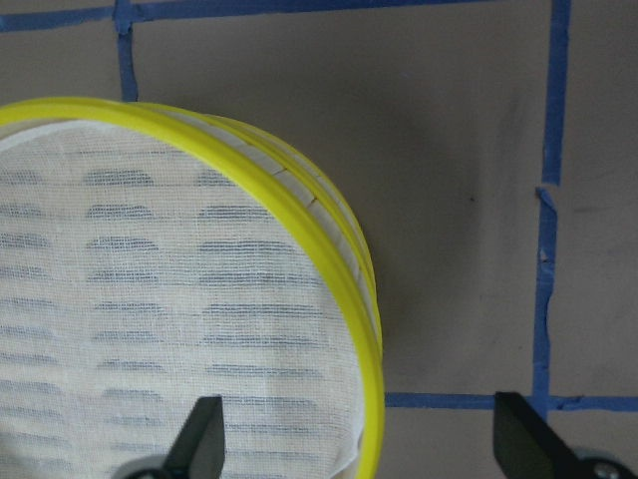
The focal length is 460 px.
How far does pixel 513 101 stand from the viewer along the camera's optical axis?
0.253 metres

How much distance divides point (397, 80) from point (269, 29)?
0.077 meters

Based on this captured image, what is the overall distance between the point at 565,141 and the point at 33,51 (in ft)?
1.022

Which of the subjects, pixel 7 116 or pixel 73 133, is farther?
pixel 73 133

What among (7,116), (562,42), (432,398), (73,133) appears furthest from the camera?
(432,398)

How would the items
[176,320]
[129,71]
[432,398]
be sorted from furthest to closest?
[432,398]
[129,71]
[176,320]

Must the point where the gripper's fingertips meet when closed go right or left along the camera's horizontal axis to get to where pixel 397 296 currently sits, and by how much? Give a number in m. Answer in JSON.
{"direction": "right", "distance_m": 0.034}

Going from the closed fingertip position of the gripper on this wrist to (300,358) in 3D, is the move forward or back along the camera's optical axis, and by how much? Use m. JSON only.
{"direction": "forward", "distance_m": 0.039}

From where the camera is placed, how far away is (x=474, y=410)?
0.290m

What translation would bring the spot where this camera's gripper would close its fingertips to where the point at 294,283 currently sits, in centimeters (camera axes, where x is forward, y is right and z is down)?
(3.3, -2.3, -3.9)

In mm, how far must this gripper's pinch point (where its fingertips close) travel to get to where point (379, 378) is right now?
13

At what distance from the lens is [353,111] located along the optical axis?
263 mm

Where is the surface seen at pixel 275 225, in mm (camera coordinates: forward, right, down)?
(189, -19, -6)

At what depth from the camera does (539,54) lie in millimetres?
247

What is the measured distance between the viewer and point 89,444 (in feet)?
0.719

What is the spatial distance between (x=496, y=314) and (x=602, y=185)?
0.093m

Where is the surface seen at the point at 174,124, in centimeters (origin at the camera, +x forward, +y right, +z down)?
(15.2, -4.8, -3.8)

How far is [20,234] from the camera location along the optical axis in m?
0.200

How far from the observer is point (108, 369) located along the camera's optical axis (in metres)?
0.211

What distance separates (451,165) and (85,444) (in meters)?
0.236

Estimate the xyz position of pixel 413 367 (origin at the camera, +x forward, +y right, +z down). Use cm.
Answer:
(28.9, 5.7, 8.0)

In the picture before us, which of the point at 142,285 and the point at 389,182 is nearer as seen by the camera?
the point at 142,285

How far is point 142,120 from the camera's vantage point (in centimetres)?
15.1

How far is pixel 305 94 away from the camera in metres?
0.264

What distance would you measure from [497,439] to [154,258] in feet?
0.486

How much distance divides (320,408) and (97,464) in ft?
0.372

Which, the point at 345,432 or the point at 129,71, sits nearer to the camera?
the point at 345,432
